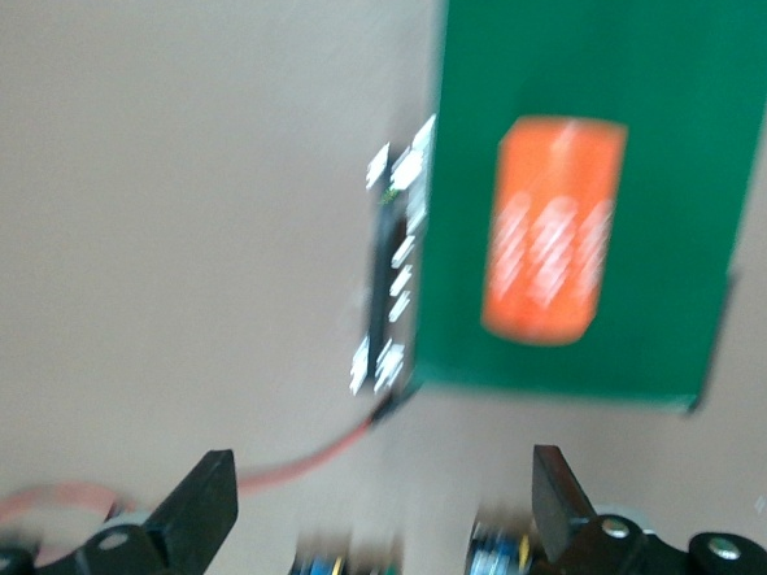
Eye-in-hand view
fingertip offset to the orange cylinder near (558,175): 64 millimetres to the right; 95 millimetres up; 40 millimetres forward
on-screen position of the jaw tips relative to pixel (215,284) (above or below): below
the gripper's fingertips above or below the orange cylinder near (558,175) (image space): below
